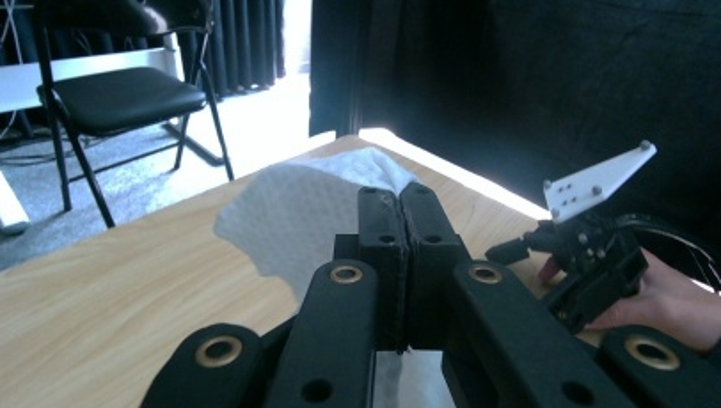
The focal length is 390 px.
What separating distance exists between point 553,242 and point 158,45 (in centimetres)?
188.5

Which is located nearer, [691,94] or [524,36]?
[691,94]

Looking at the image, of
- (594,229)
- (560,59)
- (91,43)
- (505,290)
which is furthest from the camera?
(91,43)

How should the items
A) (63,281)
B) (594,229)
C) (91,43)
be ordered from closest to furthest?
(594,229) < (63,281) < (91,43)

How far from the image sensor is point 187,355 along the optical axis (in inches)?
2.17

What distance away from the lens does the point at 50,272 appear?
1.146 feet

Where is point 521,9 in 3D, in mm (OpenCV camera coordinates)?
(468, -565, 1112)

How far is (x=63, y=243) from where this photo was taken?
3.899 feet

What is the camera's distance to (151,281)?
13.92 inches

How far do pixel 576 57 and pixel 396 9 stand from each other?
2.018ft

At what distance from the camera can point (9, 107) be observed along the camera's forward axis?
4.593 feet

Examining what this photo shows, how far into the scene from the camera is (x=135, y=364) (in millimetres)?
287

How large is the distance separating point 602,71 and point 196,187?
140.2cm

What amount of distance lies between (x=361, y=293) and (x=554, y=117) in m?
1.26

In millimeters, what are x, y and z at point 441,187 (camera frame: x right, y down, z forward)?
(113, -24, 538)

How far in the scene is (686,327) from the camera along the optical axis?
294mm

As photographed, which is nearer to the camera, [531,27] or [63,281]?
[63,281]

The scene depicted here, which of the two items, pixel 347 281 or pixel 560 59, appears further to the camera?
pixel 560 59

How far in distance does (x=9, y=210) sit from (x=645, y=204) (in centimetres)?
194.3

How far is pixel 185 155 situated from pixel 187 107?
24.20 inches

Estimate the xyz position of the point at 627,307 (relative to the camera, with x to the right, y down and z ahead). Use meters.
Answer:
(0.213, 0.083, 0.307)

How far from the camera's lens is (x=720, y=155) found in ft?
3.00

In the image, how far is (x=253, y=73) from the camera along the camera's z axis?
234.7 centimetres
